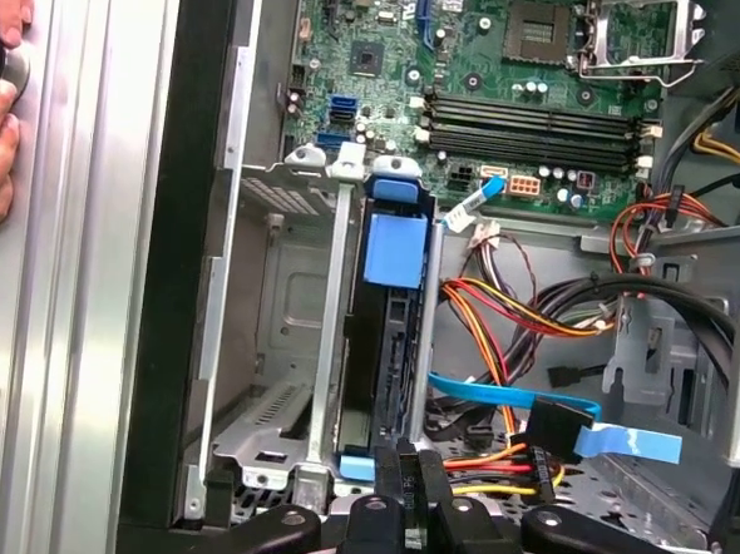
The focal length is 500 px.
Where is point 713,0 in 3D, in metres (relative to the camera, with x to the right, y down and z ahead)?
(0.207, -0.167, 0.292)

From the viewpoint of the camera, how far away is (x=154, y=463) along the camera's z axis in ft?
0.568

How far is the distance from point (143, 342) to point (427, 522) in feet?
0.374

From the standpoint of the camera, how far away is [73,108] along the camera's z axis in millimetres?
354

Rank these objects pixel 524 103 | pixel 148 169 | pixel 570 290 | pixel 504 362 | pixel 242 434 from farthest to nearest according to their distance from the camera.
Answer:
pixel 148 169 → pixel 524 103 → pixel 570 290 → pixel 504 362 → pixel 242 434

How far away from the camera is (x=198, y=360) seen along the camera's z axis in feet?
0.584

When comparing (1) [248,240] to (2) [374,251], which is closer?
(2) [374,251]

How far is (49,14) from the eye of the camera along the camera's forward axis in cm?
35.4

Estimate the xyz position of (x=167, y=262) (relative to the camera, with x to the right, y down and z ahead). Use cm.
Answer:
(-7.0, -0.5, 17.3)

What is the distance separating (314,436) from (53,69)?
33.5 cm

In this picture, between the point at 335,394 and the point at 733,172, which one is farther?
the point at 733,172

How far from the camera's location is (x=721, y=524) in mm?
180

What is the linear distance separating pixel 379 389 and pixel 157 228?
0.327 ft

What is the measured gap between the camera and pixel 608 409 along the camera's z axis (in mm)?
335

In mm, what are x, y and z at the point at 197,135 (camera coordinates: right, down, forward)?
(-60, -49, 173)

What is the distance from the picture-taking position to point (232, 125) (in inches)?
7.03

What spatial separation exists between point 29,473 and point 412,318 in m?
0.327

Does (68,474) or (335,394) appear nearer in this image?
(335,394)

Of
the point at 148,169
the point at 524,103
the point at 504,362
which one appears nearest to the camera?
the point at 504,362

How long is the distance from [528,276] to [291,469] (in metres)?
0.214

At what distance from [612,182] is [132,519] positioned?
1.057 ft

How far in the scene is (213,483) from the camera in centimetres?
17.7

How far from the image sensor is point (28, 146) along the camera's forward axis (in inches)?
13.98
